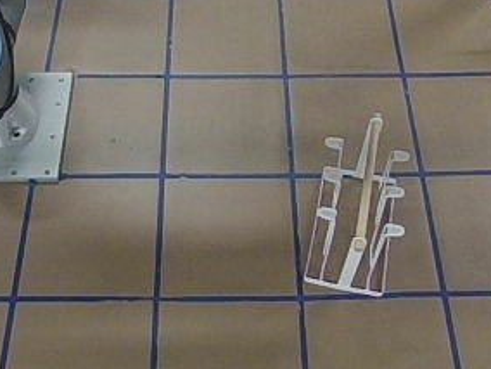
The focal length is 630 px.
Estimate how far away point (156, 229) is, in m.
1.126
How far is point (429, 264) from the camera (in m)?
1.087
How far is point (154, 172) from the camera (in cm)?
118.4
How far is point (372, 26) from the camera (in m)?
1.359
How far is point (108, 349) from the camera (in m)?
1.021
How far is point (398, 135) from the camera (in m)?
1.221
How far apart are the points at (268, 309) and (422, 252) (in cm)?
28.8
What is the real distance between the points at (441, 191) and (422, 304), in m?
0.227
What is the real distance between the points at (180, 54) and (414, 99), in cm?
48.3
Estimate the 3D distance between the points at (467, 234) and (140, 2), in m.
0.841
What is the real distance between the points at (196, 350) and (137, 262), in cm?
18.6
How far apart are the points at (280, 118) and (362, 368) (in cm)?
50.4
